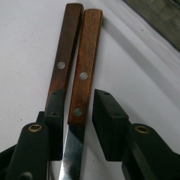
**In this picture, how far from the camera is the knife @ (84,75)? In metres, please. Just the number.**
0.124

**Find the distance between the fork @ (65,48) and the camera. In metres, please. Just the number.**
0.131

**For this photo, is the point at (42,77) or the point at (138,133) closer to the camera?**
point at (138,133)

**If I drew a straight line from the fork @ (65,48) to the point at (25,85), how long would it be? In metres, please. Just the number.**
0.046

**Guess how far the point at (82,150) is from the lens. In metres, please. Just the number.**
0.119

